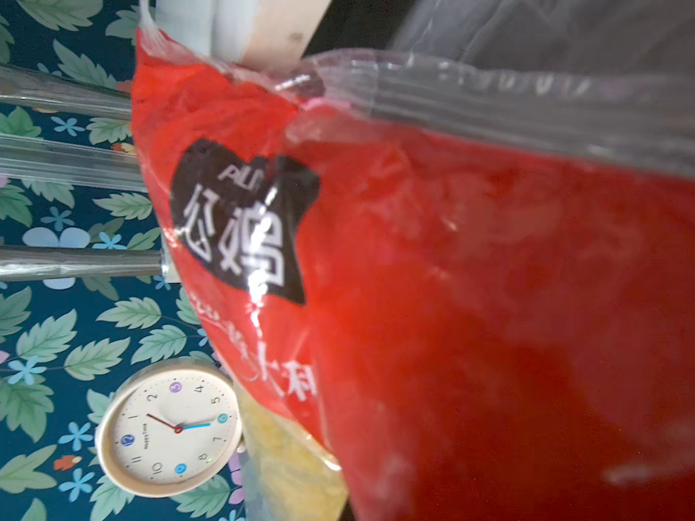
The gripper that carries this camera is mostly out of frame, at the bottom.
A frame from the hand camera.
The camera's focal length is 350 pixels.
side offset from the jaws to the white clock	21.7 centimeters left
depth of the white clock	34.5 centimeters
